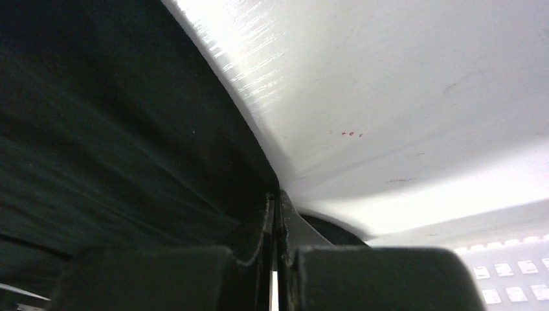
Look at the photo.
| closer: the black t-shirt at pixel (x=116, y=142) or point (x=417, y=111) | point (x=417, y=111) |
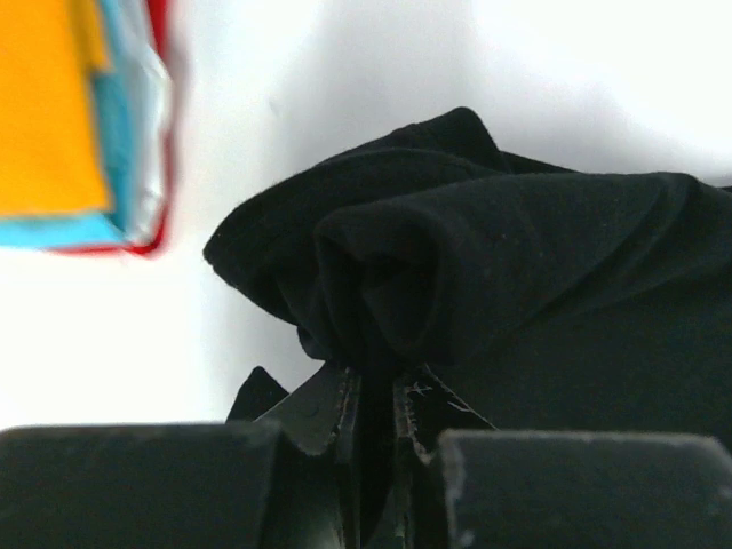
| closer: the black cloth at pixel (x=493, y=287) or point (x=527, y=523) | point (x=527, y=523) |
